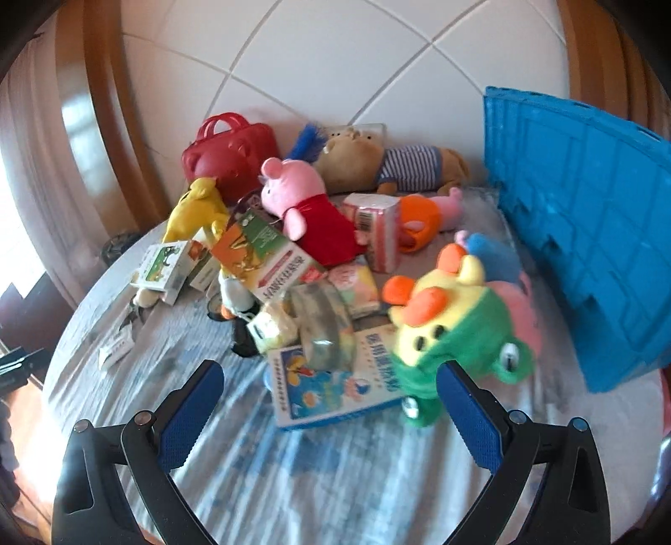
How far would I have to move to get from the surface at [118, 387] to the surface at [414, 465] in a straight line? Roughly is fine. Answer: 45 cm
Would you say the surface at [448, 417] lies more than 9.7 cm from where the camera is? Answer: Yes
Please tell me the depth of the surface at [343, 267] as seen from the camera. Roughly is fine. Answer: 35 cm
How much greater is the camera distance to the surface at [389, 211] than to the surface at [235, 397]? Roughly is fine. Answer: 6 cm
I'd like to know how much farther the surface at [118, 387] is than the surface at [414, 465] from where the camera is. Roughly is fine. Answer: 10 cm
What distance is the surface at [456, 110] from the camera at? Roughly is fine. Answer: 53 cm
